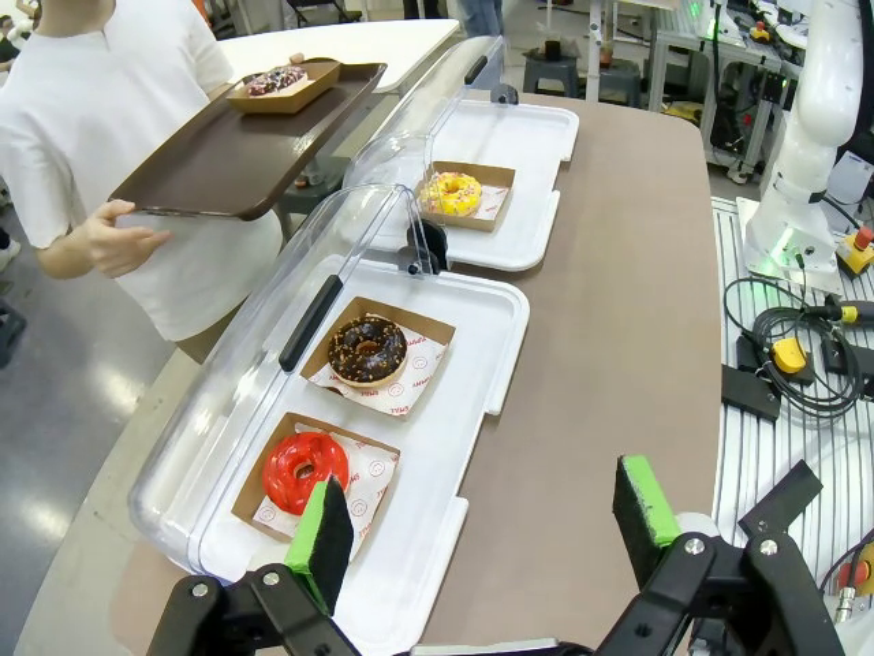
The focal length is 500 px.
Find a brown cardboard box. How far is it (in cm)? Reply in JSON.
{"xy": [250, 498], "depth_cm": 47.8}
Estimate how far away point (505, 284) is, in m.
0.616
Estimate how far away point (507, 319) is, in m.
0.602
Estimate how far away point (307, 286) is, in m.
0.418
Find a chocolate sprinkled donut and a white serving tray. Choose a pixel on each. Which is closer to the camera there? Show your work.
Chocolate sprinkled donut: at (369, 349), depth ≈ 56.9 cm
White serving tray: at (399, 567), depth ≈ 43.8 cm
Comparison: 43.8 < 56.9
Answer: white serving tray
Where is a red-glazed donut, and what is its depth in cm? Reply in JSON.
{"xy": [305, 458], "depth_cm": 48.7}
